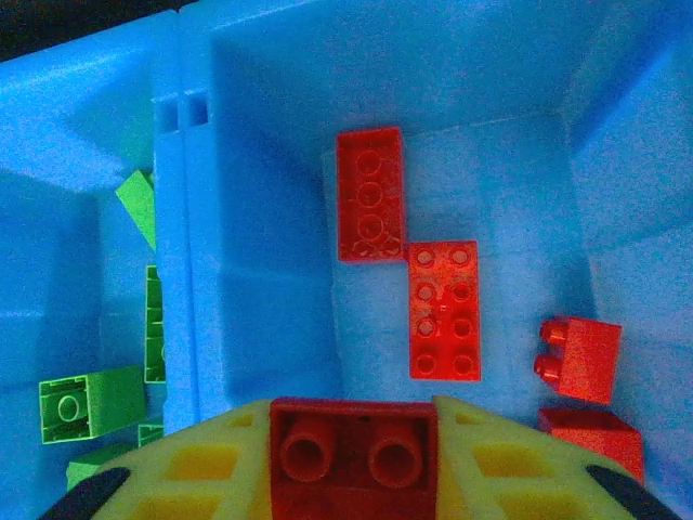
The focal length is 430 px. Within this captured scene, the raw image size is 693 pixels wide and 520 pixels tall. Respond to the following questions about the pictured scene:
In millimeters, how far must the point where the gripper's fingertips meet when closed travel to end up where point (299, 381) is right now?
80

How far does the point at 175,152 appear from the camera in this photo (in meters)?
0.131

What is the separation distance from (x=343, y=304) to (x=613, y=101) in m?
0.146

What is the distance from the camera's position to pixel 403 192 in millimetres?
200

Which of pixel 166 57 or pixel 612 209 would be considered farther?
pixel 612 209

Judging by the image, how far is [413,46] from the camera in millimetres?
147

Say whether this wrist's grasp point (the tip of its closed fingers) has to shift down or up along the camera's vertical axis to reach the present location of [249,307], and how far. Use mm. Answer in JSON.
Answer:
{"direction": "up", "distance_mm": 21}

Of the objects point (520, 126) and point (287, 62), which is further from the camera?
point (520, 126)

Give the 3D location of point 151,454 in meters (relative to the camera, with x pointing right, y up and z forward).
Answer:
(-0.031, -0.030, 0.067)

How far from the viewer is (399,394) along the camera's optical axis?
8.37 inches

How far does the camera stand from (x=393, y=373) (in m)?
0.214

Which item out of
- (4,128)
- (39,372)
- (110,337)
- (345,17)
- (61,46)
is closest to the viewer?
(345,17)

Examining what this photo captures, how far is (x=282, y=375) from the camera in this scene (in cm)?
15.5

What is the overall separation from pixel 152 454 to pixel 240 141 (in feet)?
0.348

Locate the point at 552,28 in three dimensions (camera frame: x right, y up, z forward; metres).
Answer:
(0.071, 0.081, 0.145)

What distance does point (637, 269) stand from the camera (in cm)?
14.8

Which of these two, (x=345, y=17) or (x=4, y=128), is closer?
(x=345, y=17)

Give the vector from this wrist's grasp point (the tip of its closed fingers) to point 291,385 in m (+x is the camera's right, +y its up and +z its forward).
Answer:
(-0.023, -0.012, 0.069)

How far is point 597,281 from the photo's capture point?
18.8cm

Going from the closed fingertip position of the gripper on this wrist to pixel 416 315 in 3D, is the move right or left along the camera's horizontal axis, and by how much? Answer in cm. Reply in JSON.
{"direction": "right", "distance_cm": 3.0}

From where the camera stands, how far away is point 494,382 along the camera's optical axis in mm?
202

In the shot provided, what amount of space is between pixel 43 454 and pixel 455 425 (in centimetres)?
24.1

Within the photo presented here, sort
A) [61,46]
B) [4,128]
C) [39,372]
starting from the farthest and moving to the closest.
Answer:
[39,372] > [4,128] > [61,46]

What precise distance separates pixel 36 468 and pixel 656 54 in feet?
1.031

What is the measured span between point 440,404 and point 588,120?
0.149 metres

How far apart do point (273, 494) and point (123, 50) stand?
14.5cm

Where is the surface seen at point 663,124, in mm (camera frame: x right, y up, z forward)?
(92, 41, 122)
